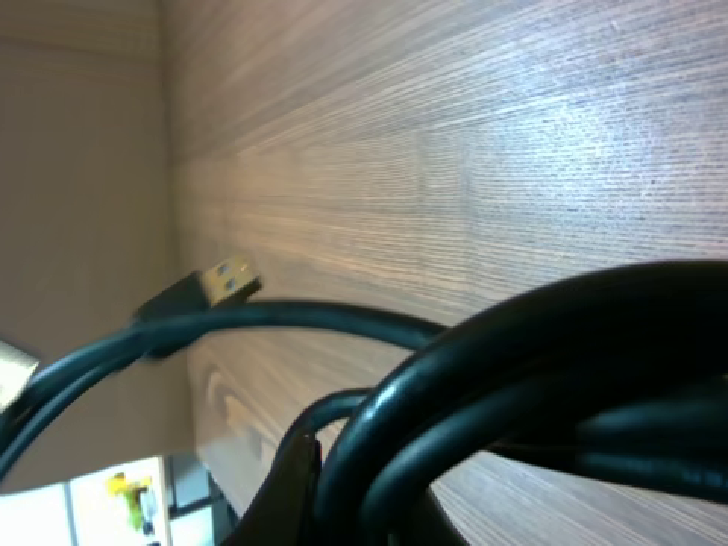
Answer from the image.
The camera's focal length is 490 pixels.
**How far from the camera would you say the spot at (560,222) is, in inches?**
8.9

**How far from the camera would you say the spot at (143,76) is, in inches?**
29.9

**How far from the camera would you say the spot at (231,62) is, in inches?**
20.9

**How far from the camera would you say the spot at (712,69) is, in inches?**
6.8

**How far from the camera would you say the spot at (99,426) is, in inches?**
31.1

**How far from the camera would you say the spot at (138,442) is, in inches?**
32.7

